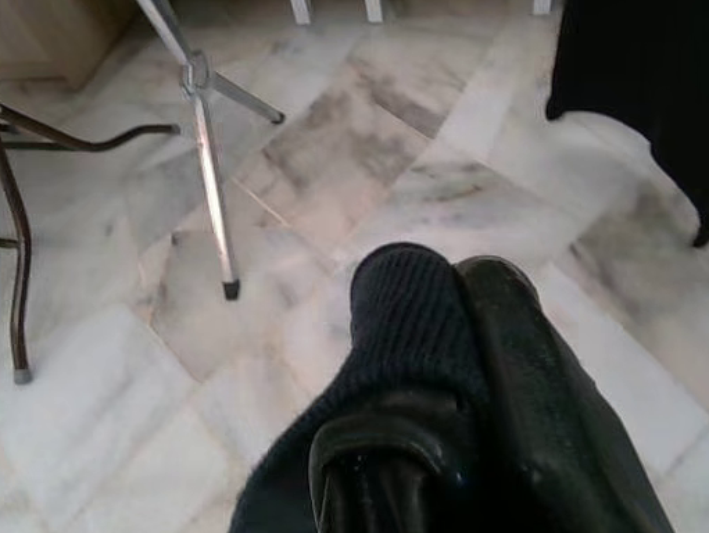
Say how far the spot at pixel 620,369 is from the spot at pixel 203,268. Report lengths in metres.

0.701 metres or so.

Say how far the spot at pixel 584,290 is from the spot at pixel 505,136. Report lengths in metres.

0.364 metres or so.

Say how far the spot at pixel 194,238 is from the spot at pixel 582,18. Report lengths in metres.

0.755 metres or so.

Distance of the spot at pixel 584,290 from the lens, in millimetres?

Depth: 874 millimetres.

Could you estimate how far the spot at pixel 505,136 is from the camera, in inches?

Maybe 42.6 inches.

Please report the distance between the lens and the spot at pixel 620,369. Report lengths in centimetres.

I'd say 79.6 centimetres.

